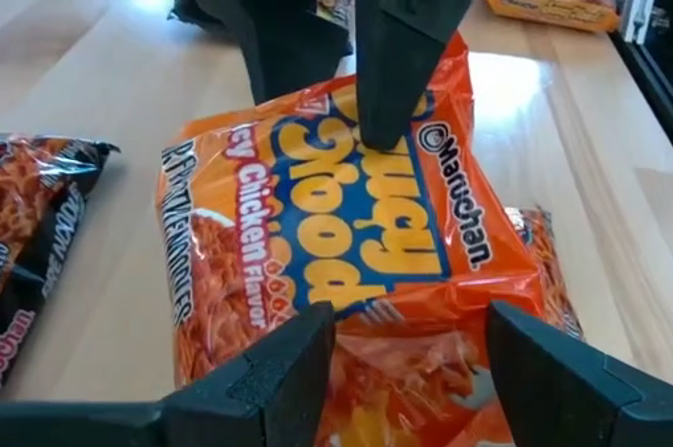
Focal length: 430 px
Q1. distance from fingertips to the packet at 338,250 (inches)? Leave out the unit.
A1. 1.0

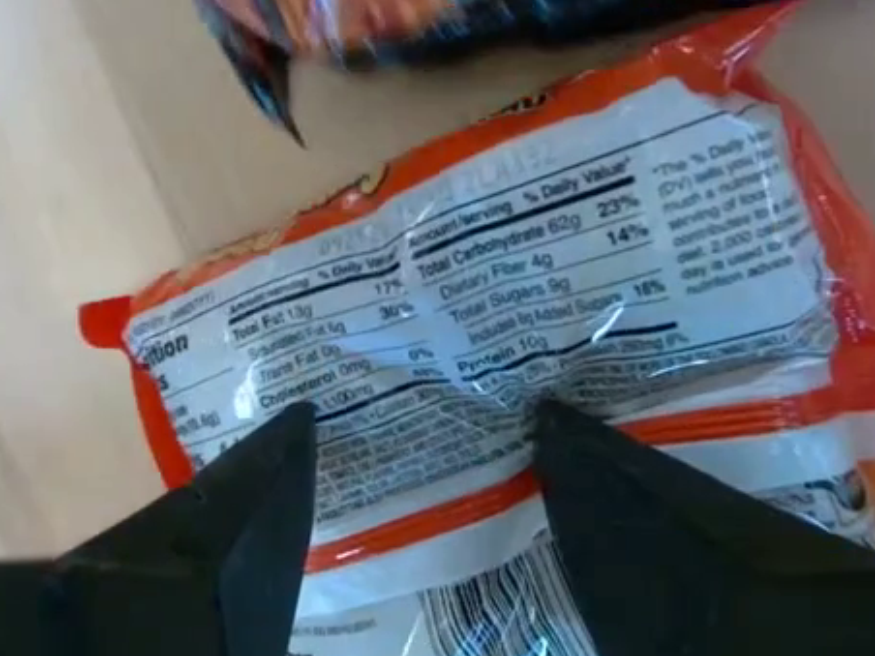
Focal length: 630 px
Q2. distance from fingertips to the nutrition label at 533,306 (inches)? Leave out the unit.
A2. 1.1

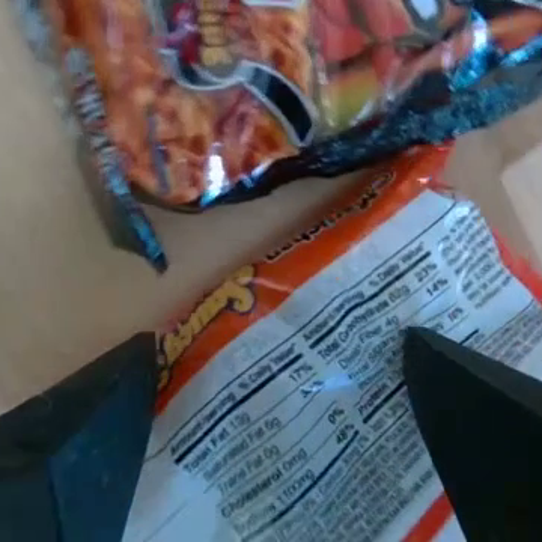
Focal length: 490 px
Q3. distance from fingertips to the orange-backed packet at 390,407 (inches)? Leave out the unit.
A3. 1.0

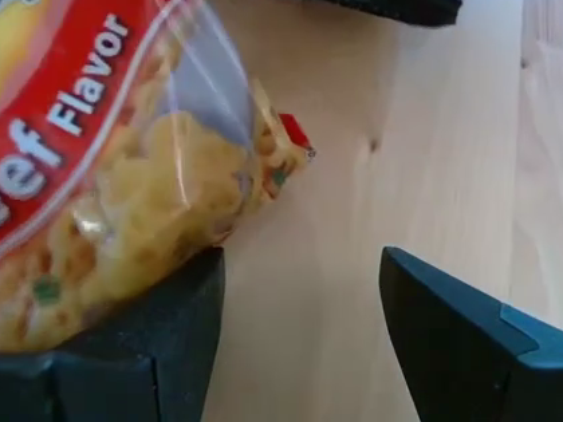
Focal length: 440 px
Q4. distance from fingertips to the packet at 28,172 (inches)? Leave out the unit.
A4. 2.6

